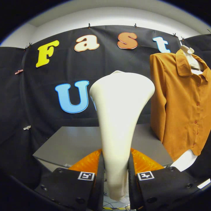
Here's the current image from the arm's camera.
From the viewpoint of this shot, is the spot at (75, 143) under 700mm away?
yes
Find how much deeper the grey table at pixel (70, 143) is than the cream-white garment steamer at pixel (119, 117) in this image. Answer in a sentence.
Behind the cream-white garment steamer at pixel (119, 117), at a greater camera distance, sits the grey table at pixel (70, 143), by 269mm.
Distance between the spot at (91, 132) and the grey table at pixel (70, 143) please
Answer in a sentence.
distance from the spot at (91, 132) to the grey table at pixel (70, 143) is roughly 133mm
